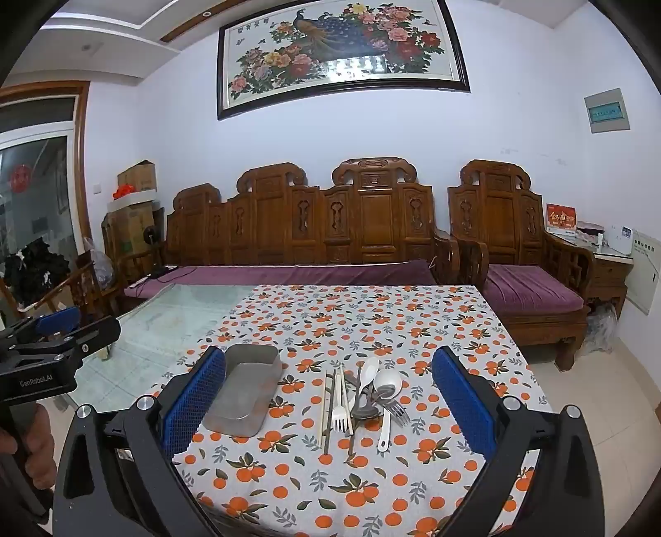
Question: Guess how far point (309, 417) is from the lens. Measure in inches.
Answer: Point (309, 417) sits about 15.6 in away.

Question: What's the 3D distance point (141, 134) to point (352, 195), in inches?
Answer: About 88.8 in.

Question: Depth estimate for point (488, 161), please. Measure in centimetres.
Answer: Point (488, 161) sits about 123.1 cm away.

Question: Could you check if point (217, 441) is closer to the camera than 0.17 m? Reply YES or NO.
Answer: NO

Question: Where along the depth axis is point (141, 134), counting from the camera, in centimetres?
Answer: It's roughly 172.8 cm from the lens.

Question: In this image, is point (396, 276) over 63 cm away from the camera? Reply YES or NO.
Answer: YES

